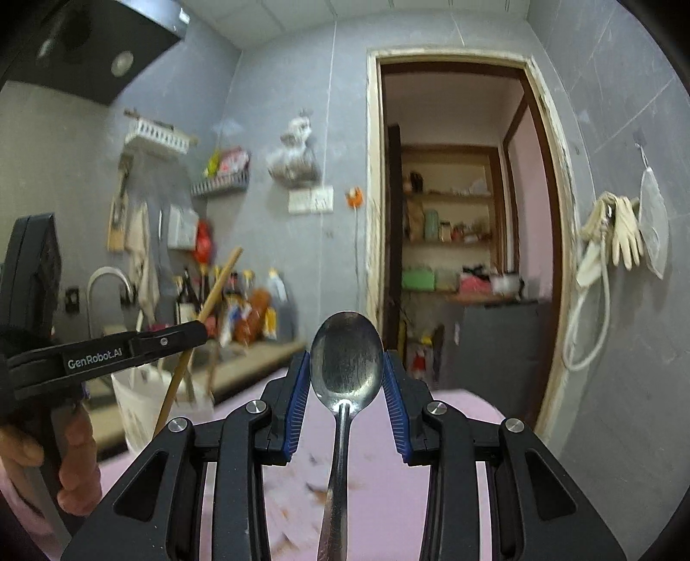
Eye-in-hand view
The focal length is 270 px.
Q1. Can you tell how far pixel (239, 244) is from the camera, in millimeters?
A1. 1015mm

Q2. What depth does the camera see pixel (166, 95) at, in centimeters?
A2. 69.6cm

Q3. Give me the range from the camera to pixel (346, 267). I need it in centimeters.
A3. 88.5cm

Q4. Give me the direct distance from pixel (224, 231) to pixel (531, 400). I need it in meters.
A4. 1.666m

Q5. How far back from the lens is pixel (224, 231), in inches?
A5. 40.9in

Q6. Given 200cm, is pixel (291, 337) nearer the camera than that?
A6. Yes

